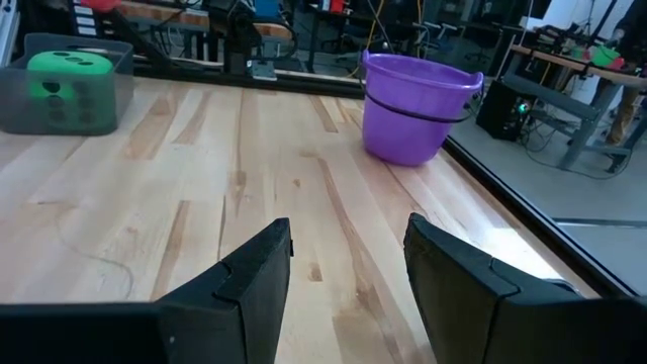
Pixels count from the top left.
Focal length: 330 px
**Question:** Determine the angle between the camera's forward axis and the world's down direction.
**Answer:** ~58°

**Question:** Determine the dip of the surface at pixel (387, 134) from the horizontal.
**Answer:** ~77°

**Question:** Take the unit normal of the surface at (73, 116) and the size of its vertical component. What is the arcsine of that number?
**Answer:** ~6°

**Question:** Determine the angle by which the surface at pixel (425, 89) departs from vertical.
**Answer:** ~12°

